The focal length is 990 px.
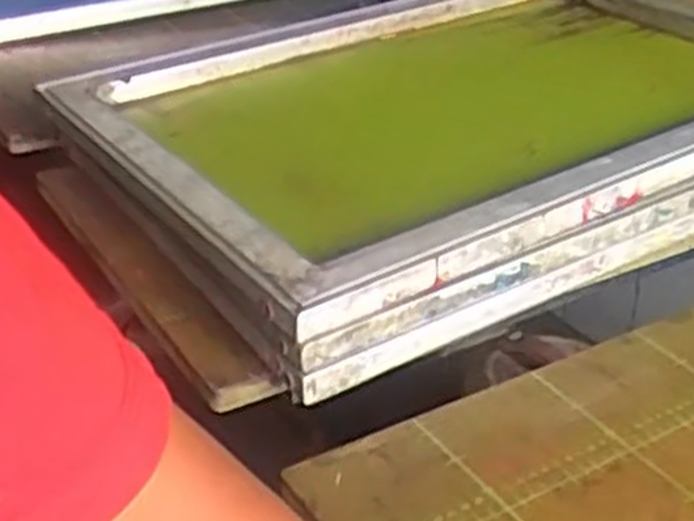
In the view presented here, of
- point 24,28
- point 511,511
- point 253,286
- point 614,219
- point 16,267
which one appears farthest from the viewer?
point 24,28

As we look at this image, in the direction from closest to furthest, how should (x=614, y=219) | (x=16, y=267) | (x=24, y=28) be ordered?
1. (x=16, y=267)
2. (x=614, y=219)
3. (x=24, y=28)

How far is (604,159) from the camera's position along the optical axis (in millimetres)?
750

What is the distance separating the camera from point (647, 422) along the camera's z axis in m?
0.634

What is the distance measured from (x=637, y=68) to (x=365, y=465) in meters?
0.587

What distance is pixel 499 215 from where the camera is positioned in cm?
69.0

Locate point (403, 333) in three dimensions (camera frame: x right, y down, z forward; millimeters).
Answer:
(38, 49, 666)

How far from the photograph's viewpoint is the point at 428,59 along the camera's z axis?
1.035m

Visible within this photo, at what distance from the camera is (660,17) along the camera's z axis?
1082 mm

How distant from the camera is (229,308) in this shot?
2.330 feet

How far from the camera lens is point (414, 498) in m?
0.574

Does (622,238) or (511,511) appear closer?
(511,511)

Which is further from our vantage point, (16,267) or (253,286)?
(253,286)

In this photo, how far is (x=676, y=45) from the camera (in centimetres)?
104.1

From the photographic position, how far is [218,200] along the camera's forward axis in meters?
0.734

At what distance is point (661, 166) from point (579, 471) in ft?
0.891

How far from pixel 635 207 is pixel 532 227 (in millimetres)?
103

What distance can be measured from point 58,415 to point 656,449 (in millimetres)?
458

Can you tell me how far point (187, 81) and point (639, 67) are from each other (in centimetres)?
46.0

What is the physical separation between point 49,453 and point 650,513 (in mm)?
413

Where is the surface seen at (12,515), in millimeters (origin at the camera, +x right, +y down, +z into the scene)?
(-84, 64, 256)

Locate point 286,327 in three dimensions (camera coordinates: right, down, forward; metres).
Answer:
(-0.038, 0.043, 0.631)

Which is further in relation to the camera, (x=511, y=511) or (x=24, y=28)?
(x=24, y=28)
